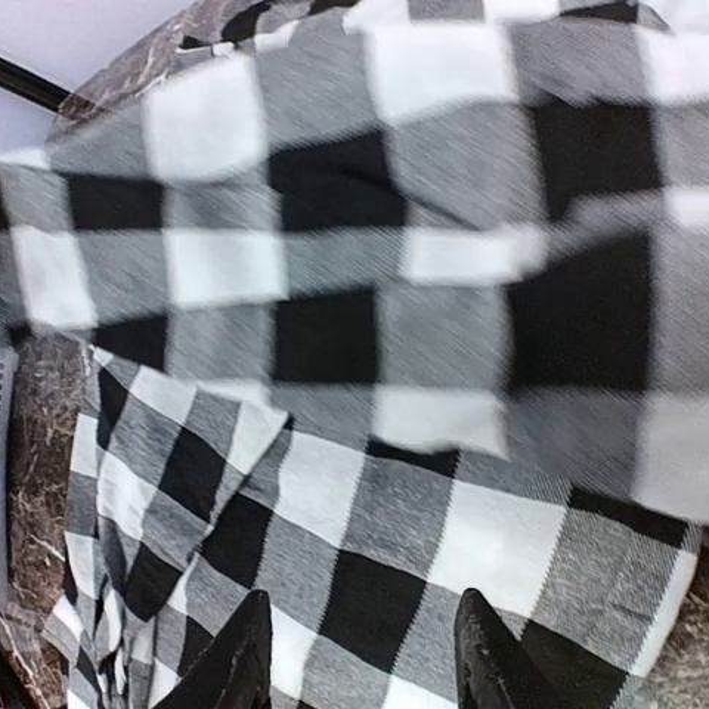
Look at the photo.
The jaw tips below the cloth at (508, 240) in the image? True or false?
true

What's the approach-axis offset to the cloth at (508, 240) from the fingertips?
about 6.3 cm

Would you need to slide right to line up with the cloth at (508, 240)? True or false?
true

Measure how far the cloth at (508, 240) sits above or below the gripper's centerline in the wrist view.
6.0 cm up

